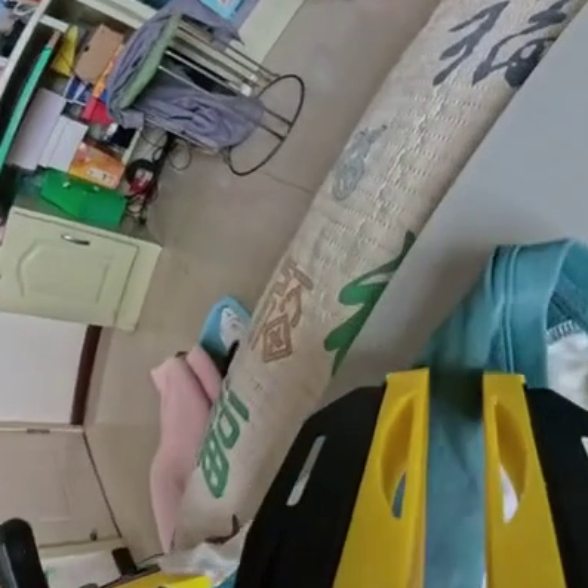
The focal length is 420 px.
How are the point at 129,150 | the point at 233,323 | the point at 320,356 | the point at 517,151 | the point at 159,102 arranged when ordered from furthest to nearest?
the point at 129,150, the point at 159,102, the point at 233,323, the point at 320,356, the point at 517,151

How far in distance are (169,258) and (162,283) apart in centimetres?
9.8

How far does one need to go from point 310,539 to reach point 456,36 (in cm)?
32.5

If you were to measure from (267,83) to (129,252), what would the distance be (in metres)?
0.800

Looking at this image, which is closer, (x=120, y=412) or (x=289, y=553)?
(x=289, y=553)

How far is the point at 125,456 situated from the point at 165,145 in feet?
4.553

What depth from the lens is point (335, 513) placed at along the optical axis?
2.86 inches

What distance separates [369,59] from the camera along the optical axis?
1.072 m

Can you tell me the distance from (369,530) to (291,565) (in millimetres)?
16

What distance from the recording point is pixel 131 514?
5.525 ft

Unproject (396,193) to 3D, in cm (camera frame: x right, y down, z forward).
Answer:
(5.9, -6.3, 25.2)

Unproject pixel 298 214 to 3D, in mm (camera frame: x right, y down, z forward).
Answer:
(5, -203, 1100)

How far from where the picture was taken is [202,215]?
153.7cm

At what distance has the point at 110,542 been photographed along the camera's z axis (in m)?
1.703

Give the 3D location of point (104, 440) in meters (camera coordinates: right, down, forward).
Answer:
(-1.014, 0.672, 2.052)

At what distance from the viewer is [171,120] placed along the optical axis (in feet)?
4.369

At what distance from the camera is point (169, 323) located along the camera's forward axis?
1.563m

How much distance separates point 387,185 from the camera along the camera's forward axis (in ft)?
0.856

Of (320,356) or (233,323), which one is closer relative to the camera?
(320,356)

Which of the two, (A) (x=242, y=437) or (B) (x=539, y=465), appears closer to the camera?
(B) (x=539, y=465)

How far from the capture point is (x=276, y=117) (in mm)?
1329

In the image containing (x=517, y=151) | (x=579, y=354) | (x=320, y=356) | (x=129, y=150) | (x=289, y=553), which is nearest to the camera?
(x=289, y=553)
